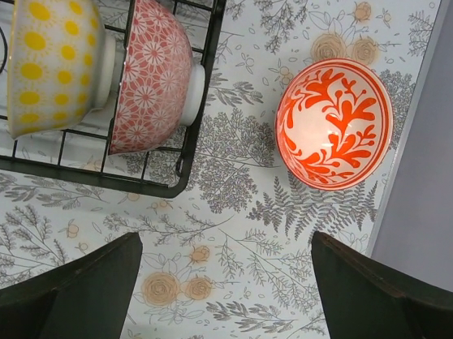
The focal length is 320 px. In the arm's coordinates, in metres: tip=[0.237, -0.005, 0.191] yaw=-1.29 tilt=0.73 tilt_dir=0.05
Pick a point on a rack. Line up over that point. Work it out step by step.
Rack: at (142, 184)
Spot straight below the gripper: (191, 188)
Gap right in the image ~ -0.046 m
Gap up in the image ~ 0.011 m
Image right, in the arm's axes = (cos(yaw), sin(yaw)) = (cos(-1.29), sin(-1.29)) = (0.277, -0.961)
Image up, in the arm's axes = (-sin(yaw), cos(yaw)) = (0.961, 0.277)
Move = gap right * image right + gap up * image up = -0.046 * (0.277, -0.961) + 0.011 * (0.961, 0.277) = (-0.002, 0.047) m
Goal = tip + move = (0.237, -0.005) + (-0.002, 0.047) = (0.235, 0.042) m
Distance to move = sqrt((-0.002)**2 + 0.047**2) = 0.047 m
Already lined up (within 0.02 m)? 0.047 >= 0.02, so no
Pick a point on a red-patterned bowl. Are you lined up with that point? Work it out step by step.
Red-patterned bowl: at (334, 121)
Spot straight below the gripper: (191, 188)
Gap right in the image ~ 0.145 m
Gap up in the image ~ 0.069 m
Image right, in the arm's axes = (cos(yaw), sin(yaw)) = (cos(-1.29), sin(-1.29)) = (0.277, -0.961)
Image up, in the arm's axes = (-sin(yaw), cos(yaw)) = (0.961, 0.277)
Move = gap right * image right + gap up * image up = 0.145 * (0.277, -0.961) + 0.069 * (0.961, 0.277) = (0.106, -0.120) m
Goal = tip + move = (0.237, -0.005) + (0.106, -0.120) = (0.343, -0.125) m
Distance to move = sqrt(0.106**2 + (-0.120)**2) = 0.160 m
Lined up (within 0.02 m)? 0.160 >= 0.02, so no
